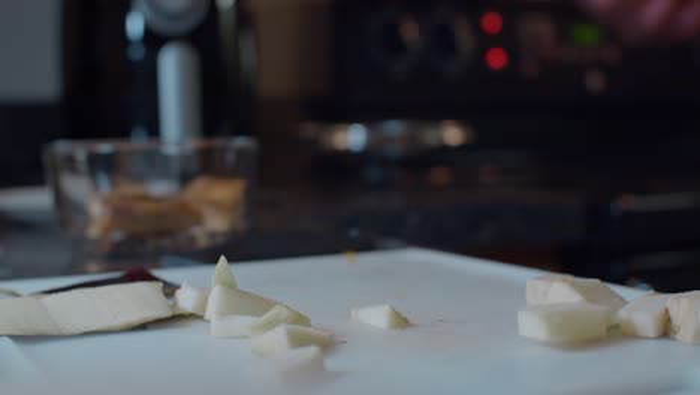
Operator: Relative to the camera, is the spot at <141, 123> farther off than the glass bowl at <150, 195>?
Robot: yes
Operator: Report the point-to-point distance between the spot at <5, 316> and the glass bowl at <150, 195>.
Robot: 34.6cm
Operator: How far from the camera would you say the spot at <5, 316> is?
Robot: 78.5cm
